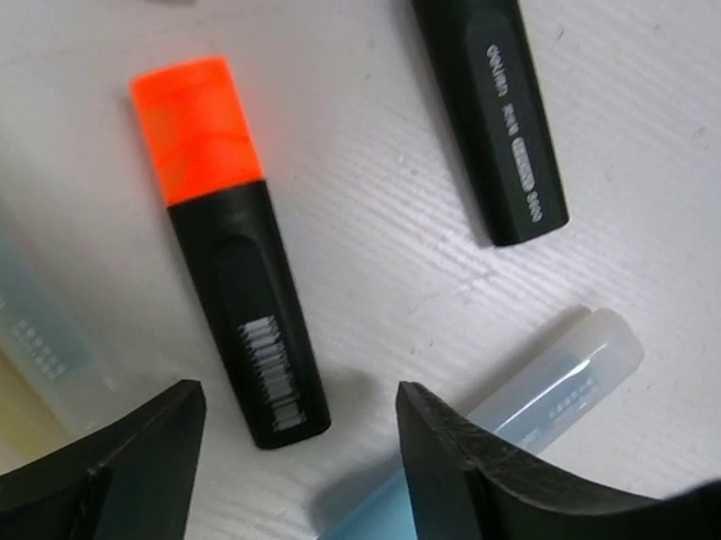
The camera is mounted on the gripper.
Which is horizontally closer to the image's left edge, the light blue highlighter near (567, 380) or the orange-capped highlighter near (189, 112)?
1: the orange-capped highlighter 2: the light blue highlighter

1

To check whether a tray fits between them, you run a ruler from the light blue highlighter near (567, 380) toward the orange-capped highlighter near (189, 112). Which way in the picture does it point, left or right?
1: left 2: right

1

